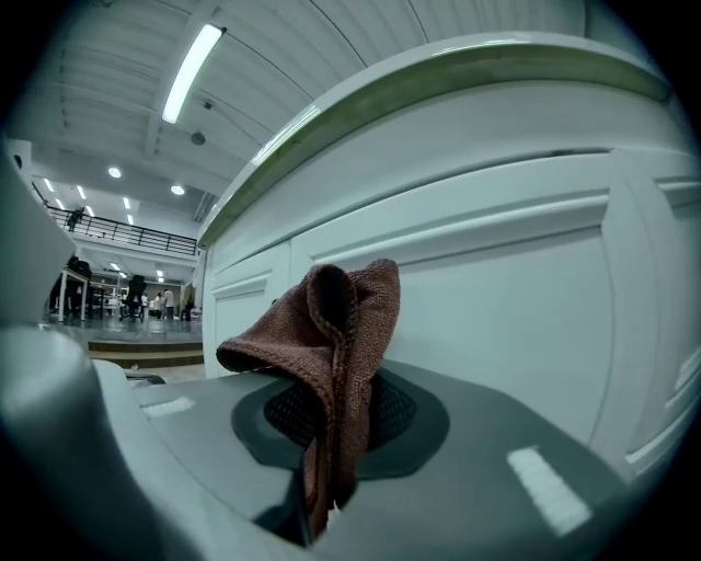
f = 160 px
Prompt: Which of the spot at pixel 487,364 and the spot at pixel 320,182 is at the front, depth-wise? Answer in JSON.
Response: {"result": "spot at pixel 487,364"}

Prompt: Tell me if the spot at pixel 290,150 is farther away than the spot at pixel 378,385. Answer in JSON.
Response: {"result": true}

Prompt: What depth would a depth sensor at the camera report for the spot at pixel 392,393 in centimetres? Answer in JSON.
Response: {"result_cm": 6.7}

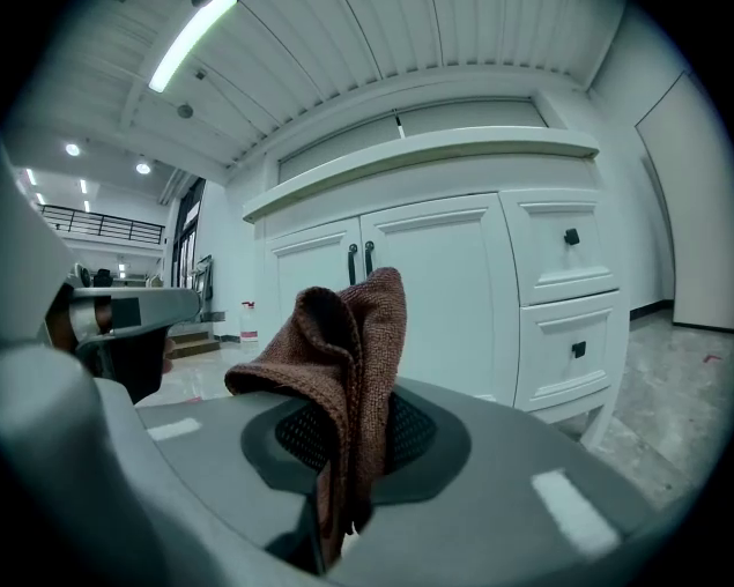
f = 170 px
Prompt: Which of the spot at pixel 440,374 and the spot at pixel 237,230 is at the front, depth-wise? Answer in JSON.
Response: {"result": "spot at pixel 440,374"}

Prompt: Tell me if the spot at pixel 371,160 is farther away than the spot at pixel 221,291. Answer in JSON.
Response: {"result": false}

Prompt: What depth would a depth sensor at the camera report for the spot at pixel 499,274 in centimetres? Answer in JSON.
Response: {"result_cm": 27.6}

